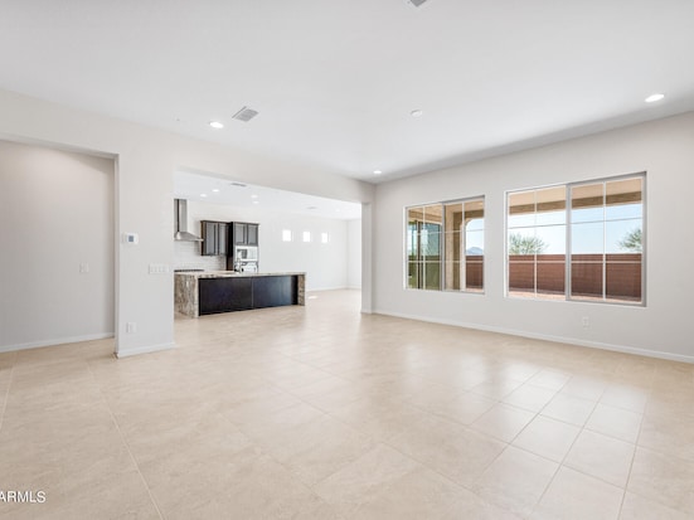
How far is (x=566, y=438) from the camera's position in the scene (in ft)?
7.31

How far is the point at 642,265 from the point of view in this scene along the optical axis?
4148 millimetres

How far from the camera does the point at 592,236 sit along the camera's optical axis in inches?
183

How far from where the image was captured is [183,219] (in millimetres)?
10199

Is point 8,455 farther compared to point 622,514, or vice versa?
point 8,455

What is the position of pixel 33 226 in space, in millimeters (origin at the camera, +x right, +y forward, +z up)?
(-4299, 4850, 467)

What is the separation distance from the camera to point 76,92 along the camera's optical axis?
11.9 feet

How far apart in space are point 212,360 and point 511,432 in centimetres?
331

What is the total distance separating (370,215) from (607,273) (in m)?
4.54

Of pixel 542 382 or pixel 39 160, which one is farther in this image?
pixel 39 160

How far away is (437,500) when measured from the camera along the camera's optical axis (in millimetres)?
1677

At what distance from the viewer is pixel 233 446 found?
87.7 inches

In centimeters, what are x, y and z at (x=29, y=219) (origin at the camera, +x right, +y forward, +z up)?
(-433, 482, 55)

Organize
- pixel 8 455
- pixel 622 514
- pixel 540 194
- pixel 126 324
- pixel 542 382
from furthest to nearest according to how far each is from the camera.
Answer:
pixel 540 194
pixel 126 324
pixel 542 382
pixel 8 455
pixel 622 514

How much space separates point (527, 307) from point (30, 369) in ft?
21.1

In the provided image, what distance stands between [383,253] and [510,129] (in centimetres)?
374

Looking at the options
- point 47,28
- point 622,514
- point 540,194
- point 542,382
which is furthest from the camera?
point 540,194

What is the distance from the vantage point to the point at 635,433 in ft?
7.49

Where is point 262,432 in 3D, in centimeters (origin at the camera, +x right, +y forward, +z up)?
(-59, 240, -121)

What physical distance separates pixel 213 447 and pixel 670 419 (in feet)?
10.9

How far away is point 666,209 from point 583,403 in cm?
287

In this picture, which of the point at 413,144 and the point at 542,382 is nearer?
the point at 542,382

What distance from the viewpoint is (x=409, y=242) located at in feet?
23.3
